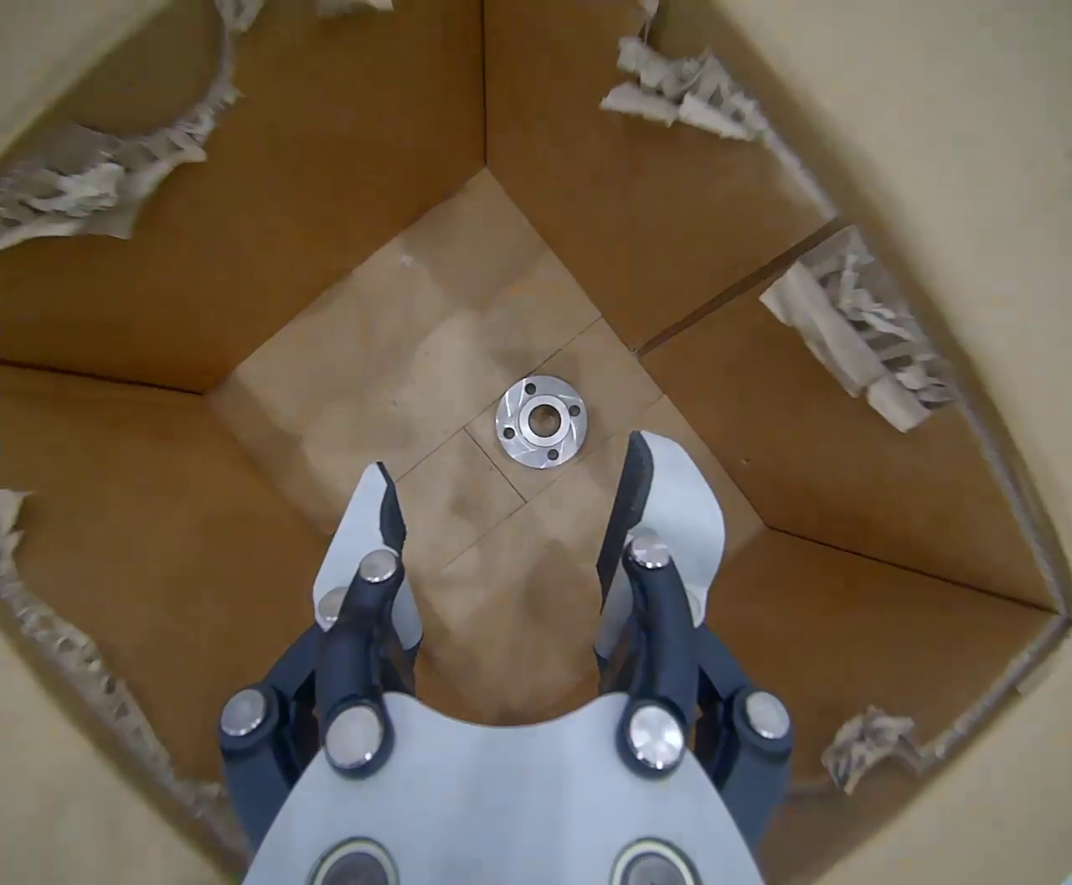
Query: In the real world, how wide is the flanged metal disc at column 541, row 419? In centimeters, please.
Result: I'd say 5.6 centimeters.
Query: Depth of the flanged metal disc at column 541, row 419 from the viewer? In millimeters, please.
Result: 255 millimeters.
